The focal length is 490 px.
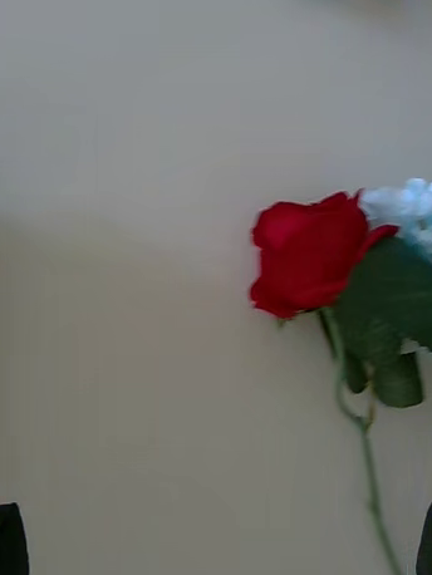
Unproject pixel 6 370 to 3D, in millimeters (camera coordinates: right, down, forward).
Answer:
(-124, 50, 296)

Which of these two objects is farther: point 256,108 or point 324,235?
point 256,108

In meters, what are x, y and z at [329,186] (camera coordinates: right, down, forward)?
(0.077, -0.068, 0.330)

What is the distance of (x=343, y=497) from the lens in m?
0.331

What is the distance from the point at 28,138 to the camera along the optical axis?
29.8 centimetres

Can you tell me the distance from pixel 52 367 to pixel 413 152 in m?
0.280

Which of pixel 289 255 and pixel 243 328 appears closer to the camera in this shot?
pixel 289 255

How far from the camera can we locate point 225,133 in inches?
12.51

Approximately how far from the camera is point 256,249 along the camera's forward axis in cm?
32.1

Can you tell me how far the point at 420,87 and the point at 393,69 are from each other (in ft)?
0.076

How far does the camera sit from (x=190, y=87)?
31.4cm

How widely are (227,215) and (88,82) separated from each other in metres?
0.120

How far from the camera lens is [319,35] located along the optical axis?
12.95 inches

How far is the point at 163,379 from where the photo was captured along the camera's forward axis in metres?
0.311

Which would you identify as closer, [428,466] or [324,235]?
[324,235]

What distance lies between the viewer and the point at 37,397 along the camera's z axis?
0.298 meters

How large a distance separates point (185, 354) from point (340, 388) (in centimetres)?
10.7

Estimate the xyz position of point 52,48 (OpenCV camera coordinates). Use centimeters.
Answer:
(-10.1, -14.8, 30.0)

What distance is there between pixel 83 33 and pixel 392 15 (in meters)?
0.213

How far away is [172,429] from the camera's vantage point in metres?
0.312

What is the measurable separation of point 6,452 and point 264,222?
0.204 metres
